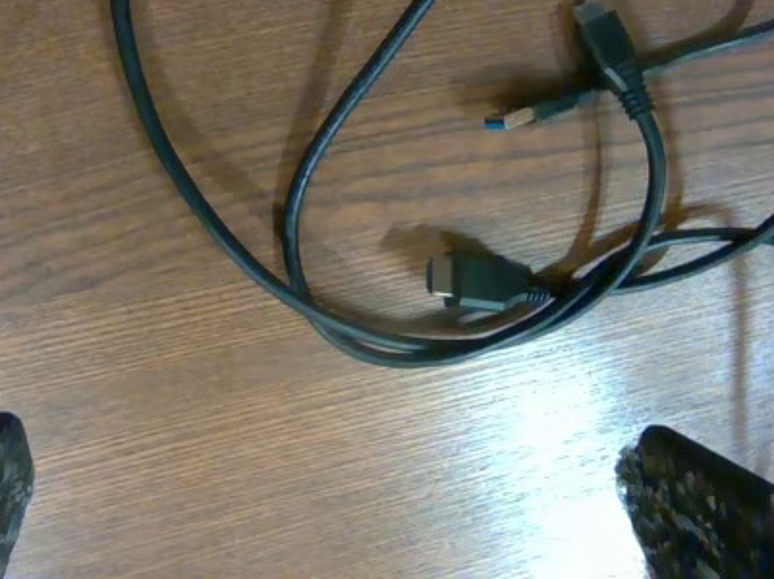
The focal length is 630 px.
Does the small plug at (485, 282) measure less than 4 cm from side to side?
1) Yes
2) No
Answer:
1) Yes
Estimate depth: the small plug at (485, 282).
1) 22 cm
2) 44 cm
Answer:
1) 22 cm
